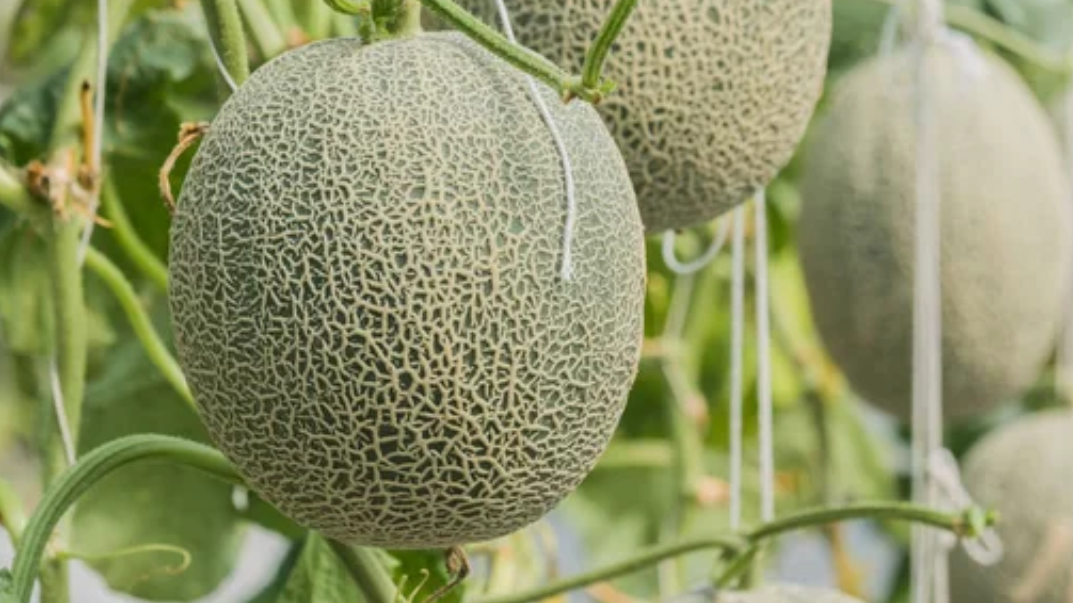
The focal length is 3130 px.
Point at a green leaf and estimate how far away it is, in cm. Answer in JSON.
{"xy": [152, 495], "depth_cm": 126.3}
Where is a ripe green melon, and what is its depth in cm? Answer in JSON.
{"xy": [406, 290], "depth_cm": 85.7}
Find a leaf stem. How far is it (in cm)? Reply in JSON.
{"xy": [609, 572], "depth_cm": 104.7}
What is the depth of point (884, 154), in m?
1.38
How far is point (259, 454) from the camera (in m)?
0.88
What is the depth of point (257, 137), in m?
0.87
